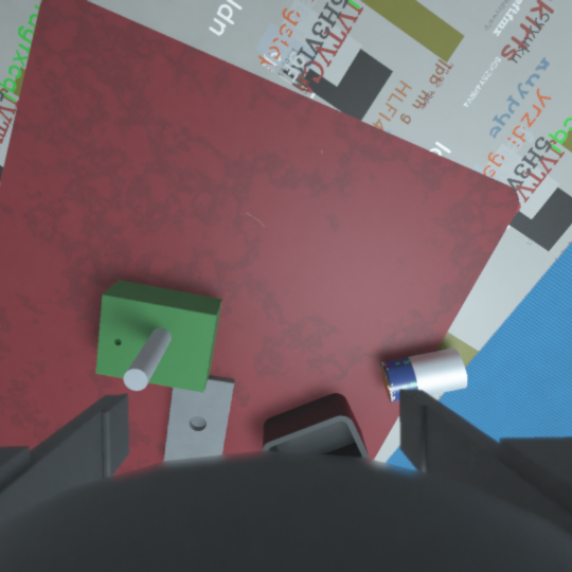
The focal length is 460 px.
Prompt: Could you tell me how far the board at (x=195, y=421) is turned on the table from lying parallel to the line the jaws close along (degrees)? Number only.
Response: 80

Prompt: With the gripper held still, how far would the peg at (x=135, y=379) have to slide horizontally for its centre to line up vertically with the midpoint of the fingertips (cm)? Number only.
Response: 10.0

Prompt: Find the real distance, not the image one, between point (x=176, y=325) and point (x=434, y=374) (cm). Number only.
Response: 20.6

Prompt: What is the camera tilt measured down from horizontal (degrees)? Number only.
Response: 73

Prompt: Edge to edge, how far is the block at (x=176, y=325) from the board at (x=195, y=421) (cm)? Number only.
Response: 0.4

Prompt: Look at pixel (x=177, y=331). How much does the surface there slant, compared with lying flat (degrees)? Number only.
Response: 0

